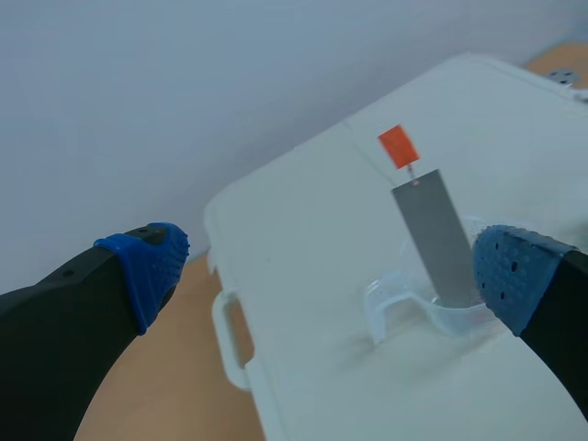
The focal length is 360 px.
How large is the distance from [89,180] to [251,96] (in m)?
0.34

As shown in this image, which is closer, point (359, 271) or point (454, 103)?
point (359, 271)

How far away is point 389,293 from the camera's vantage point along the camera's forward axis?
12.43 inches

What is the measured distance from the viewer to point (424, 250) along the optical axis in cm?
32.5

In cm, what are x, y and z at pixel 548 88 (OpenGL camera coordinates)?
(35.7, 19.7, -50.5)

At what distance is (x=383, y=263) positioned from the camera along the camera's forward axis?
0.42m

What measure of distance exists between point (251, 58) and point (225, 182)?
10.16 inches

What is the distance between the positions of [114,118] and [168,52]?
14.8 cm

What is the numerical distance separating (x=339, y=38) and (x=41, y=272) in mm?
766

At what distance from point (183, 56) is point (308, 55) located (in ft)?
0.75

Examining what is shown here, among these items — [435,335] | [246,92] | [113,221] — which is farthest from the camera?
[113,221]

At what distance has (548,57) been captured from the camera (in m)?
0.83

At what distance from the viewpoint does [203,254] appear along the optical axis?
87.1 centimetres

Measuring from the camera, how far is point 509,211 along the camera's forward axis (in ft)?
1.33

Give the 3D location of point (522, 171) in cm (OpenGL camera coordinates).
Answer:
(27.4, 6.9, -43.5)

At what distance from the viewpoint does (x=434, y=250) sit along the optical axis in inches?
12.79

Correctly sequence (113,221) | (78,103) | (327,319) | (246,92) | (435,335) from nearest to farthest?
(435,335) → (327,319) → (78,103) → (246,92) → (113,221)

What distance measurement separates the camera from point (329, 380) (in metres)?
0.36

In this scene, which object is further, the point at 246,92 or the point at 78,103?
the point at 246,92

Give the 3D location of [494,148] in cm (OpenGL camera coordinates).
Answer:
(26.2, 10.5, -47.3)

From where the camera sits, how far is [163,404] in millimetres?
658

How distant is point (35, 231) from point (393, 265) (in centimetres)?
67.5

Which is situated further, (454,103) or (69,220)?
(69,220)
